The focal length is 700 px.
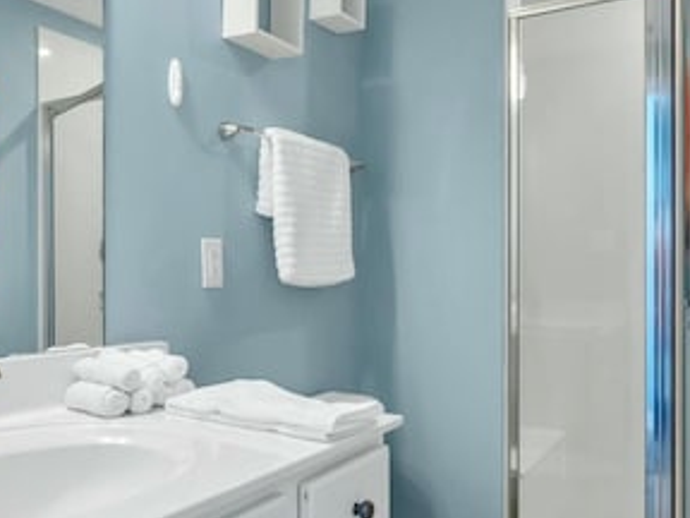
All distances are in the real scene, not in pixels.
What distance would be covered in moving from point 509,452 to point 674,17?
1.33 meters

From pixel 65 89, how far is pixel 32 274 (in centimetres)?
35

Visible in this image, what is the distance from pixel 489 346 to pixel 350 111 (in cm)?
85

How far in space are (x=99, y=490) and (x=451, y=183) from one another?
1.42m

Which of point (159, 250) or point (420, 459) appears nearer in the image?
point (159, 250)

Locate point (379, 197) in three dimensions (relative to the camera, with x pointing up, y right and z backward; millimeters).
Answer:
(193, 112, -2249)

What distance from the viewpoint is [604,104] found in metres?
2.16

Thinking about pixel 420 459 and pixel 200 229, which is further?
pixel 420 459

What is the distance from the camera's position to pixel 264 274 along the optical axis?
5.98ft

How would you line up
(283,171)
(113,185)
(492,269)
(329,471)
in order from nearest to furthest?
(329,471)
(113,185)
(283,171)
(492,269)

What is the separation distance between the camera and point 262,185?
1765 mm

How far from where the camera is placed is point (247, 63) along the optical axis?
1.78 m

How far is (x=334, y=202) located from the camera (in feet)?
6.34

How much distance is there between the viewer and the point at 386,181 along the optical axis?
7.33 feet

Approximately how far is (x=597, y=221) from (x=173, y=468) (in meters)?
1.64

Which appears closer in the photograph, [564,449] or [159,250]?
[159,250]

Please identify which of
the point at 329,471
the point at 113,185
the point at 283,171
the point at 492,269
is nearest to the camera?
the point at 329,471

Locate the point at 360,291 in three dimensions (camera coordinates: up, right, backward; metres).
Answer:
(-0.11, 0.05, -2.26)

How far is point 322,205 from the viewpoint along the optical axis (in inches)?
74.1

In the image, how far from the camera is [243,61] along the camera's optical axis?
176 cm

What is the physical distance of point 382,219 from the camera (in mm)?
2244

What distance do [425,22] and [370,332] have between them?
3.24ft

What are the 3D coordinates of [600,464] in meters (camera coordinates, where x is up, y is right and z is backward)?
(-0.66, 0.82, -2.20)
